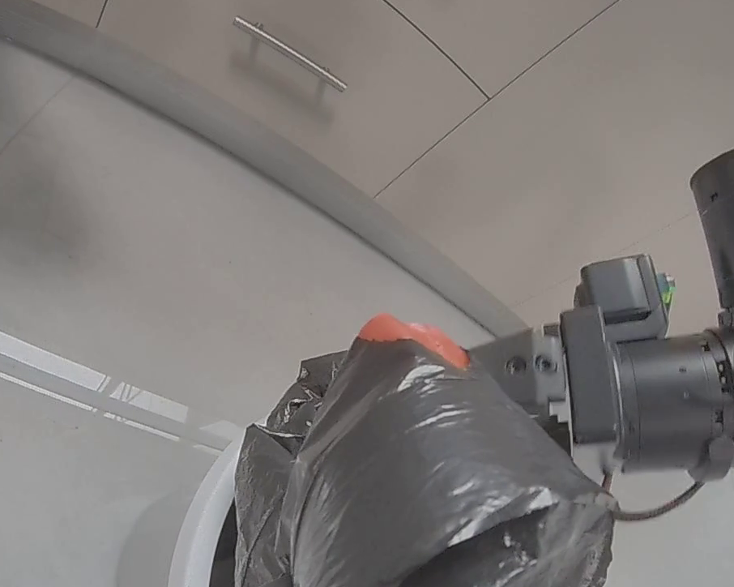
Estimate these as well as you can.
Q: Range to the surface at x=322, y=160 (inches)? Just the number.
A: 24.4
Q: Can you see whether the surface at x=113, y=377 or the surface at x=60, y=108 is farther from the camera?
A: surface at x=60, y=108
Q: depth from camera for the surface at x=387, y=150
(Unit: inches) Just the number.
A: 23.9
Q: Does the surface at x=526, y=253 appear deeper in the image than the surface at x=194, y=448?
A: Yep.
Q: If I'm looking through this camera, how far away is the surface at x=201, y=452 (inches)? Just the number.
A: 15.5
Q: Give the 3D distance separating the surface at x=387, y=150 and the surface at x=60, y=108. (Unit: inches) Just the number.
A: 18.3
